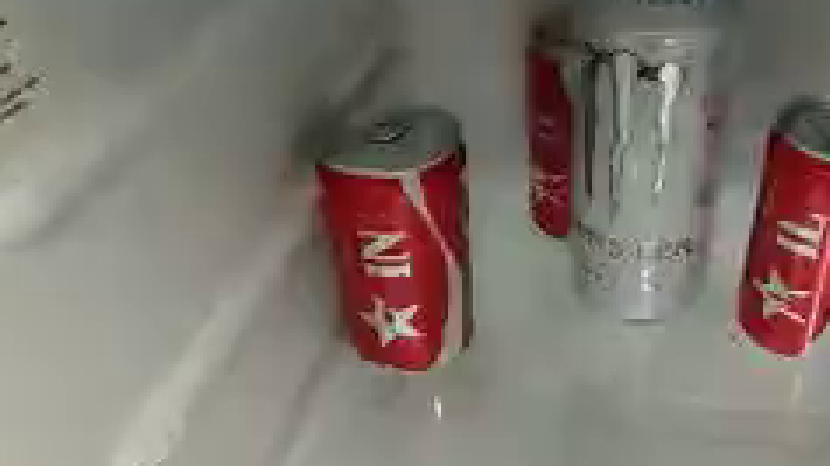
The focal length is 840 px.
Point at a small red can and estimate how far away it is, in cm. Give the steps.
Position in the image: (548, 40)
Endpoints: (551, 15), (551, 236)
Apparent size = 236 − 15 = 221 px
True size ≈ 10.8 cm
Depth = focal length × true size / apparent size = 840 × 10.8 / 221 = 41.0 cm
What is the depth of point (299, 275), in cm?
33.5
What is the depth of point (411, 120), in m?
0.326
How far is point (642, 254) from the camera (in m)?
0.365
